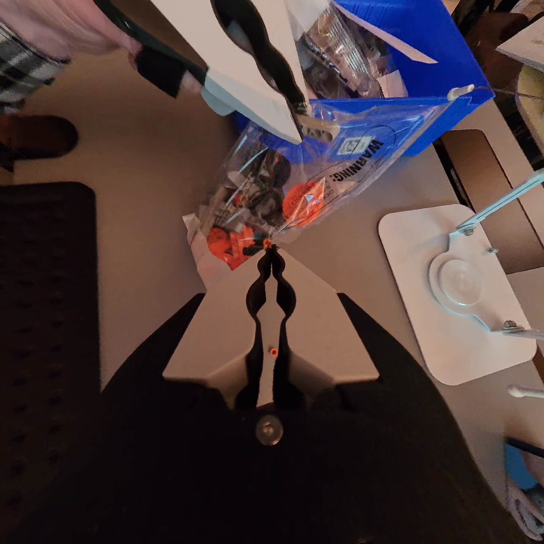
Operator: Measure the straight-line distance from the bag at pixel (x=265, y=200) to point (x=469, y=269). In cm, please. Round it.
Robot: 31
Operator: Camera-to-bag at pixel (x=265, y=200) range, in cm? Round it.
Robot: 16
Operator: Does the black mat at pixel (x=44, y=294) sit beyond the 50 cm mark from the camera?
Robot: no
